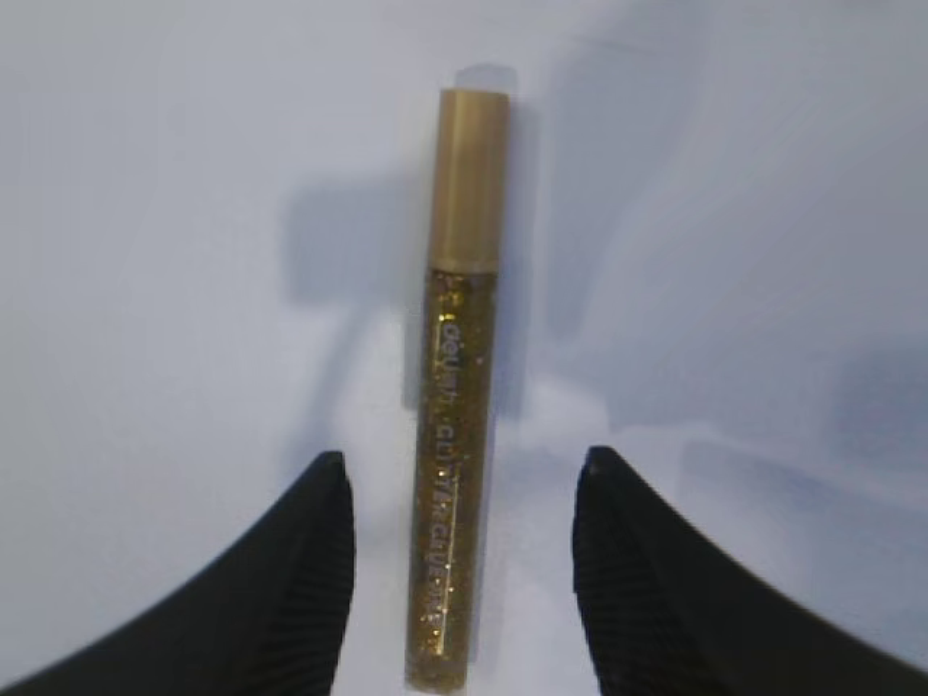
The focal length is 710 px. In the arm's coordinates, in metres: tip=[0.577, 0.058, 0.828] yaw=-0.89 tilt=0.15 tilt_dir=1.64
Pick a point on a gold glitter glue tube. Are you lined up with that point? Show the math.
Gold glitter glue tube: at (457, 437)
Going straight down, the gripper lands at: (469, 425)
Gap right in the image: about -0.002 m
Gap up in the image: about -0.002 m
Image right, in the arm's axes = (cos(yaw), sin(yaw)) = (cos(-0.89), sin(-0.89)) = (0.629, -0.777)
Image up, in the arm's axes = (-sin(yaw), cos(yaw)) = (0.777, 0.629)
Move = gap right * image right + gap up * image up = -0.002 * (0.629, -0.777) + (-0.002) * (0.777, 0.629) = (-0.003, 0.000) m
New position = tip + move = (0.577, 0.058) + (-0.003, 0.000) = (0.574, 0.058) m
Length of the move = sqrt((-0.003)^2 + 0.000^2) = 0.003 m
Lined up (within 0.02 m)? 0.003 < 0.02, so yes
